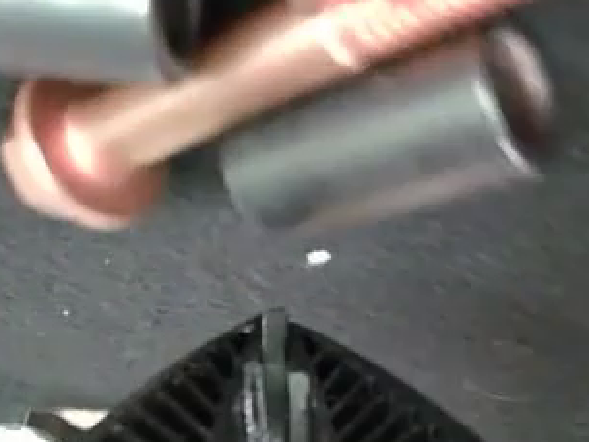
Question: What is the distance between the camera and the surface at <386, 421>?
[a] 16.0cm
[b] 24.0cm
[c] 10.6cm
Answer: [c] 10.6cm

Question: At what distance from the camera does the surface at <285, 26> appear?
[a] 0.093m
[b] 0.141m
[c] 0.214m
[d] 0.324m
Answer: [a] 0.093m

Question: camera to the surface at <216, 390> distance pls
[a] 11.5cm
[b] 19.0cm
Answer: [a] 11.5cm

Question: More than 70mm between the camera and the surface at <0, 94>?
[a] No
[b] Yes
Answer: [b] Yes

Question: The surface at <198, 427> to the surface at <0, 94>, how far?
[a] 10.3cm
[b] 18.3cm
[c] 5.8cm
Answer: [c] 5.8cm

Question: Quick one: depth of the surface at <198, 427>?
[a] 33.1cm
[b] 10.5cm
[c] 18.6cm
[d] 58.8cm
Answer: [b] 10.5cm

